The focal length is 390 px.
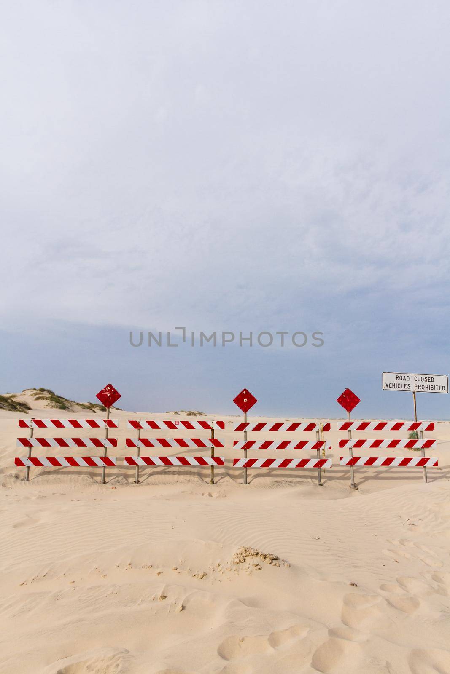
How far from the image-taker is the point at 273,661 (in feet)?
8.96

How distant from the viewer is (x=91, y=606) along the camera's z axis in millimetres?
3535

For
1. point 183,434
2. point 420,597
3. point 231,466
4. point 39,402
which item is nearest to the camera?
point 420,597

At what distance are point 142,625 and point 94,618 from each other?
44 cm

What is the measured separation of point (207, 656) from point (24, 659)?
50.7 inches

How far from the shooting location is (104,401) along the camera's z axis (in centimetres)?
1157

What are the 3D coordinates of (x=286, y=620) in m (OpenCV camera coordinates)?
(0.51, 2.34, 3.25)

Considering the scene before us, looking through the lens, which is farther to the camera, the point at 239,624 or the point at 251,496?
the point at 251,496

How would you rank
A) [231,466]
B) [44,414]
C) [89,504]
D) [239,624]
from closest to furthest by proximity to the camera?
[239,624]
[89,504]
[231,466]
[44,414]

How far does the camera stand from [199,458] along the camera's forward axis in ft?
36.1

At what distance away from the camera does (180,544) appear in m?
4.65

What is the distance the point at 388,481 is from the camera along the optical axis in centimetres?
1203

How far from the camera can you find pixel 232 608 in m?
3.41

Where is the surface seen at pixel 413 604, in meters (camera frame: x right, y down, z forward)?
(1.81, 2.58, 3.79)

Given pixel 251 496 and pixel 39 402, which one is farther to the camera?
pixel 39 402

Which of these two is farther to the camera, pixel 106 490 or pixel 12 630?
pixel 106 490

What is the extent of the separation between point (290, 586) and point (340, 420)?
4266 cm

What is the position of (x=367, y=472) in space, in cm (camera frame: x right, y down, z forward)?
(457, 432, 1259)

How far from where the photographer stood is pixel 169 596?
11.9 feet

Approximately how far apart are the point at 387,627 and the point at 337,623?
0.42 m

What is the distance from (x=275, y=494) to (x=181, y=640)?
289 inches

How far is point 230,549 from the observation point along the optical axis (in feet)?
14.9

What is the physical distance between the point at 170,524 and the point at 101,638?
2.64 m
